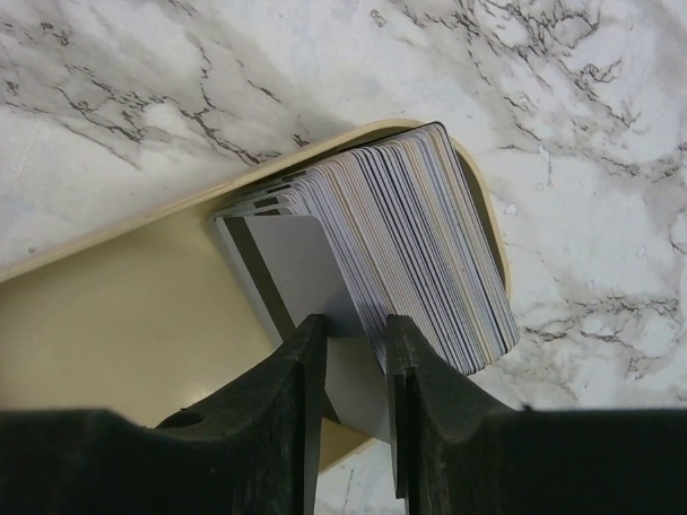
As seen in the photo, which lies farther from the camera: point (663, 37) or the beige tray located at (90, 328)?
Point (663, 37)
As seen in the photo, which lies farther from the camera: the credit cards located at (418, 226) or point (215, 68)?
Point (215, 68)
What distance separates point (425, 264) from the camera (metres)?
0.149 m
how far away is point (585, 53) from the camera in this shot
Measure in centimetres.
23.9 cm
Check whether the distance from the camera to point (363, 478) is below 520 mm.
Yes
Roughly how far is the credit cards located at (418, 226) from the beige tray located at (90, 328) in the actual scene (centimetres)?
11.5 cm
